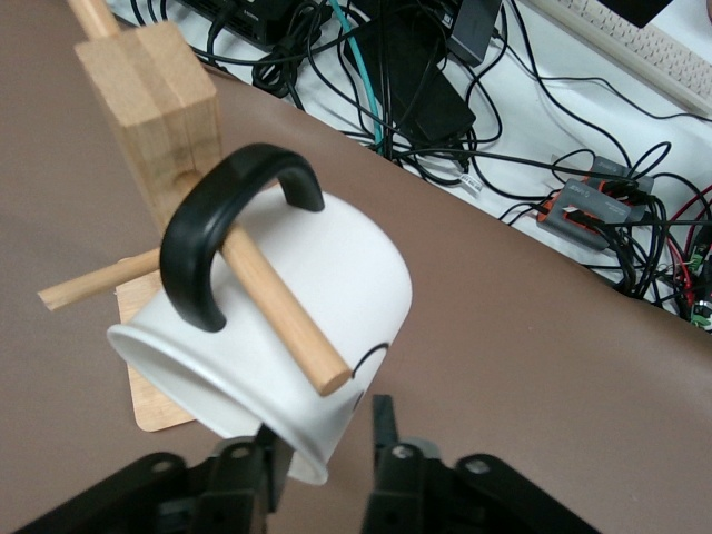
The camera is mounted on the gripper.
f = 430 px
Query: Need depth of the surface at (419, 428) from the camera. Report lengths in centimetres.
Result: 43.7cm
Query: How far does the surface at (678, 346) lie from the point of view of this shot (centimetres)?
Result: 54.9cm
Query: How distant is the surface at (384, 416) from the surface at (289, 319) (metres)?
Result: 0.058m
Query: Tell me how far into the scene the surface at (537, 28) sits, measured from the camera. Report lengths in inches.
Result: 26.4in
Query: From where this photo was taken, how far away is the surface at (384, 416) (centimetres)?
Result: 14.2cm
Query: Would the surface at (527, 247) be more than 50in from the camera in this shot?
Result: Nope
